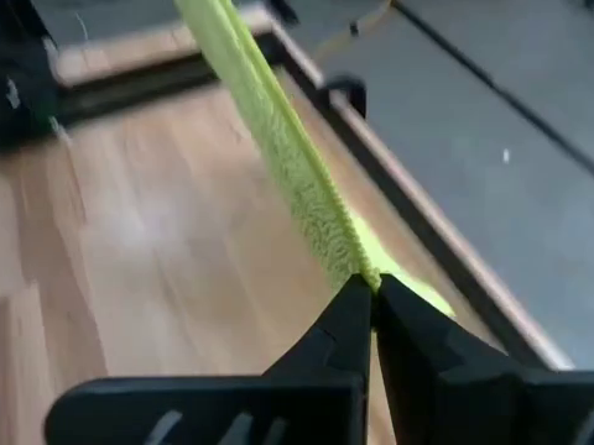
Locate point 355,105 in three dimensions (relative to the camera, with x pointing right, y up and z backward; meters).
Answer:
(0.087, 0.170, -0.577)

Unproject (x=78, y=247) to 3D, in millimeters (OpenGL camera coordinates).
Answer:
(-231, -27, -449)

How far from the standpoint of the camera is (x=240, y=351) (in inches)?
14.65

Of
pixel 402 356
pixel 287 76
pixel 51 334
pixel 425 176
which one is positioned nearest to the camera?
pixel 402 356

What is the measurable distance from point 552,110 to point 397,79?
76.5 cm

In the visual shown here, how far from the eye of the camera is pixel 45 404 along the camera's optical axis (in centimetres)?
35.5

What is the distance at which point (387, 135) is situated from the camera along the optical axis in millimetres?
1771

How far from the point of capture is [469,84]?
1966 millimetres

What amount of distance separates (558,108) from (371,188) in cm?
185.9

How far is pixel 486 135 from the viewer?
1740 mm

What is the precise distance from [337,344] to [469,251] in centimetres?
39.5

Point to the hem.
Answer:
(282, 148)

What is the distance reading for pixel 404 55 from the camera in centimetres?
214.6

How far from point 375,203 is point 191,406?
443mm

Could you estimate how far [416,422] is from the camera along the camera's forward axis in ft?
0.22

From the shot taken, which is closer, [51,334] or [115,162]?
[51,334]

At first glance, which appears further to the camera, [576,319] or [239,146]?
[576,319]

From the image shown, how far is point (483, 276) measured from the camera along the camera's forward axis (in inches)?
15.74
